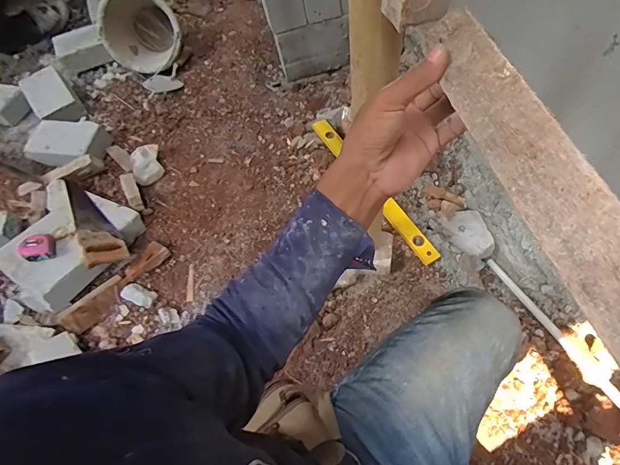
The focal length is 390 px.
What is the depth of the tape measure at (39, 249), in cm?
92.7
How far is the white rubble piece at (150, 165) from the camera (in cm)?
118.7
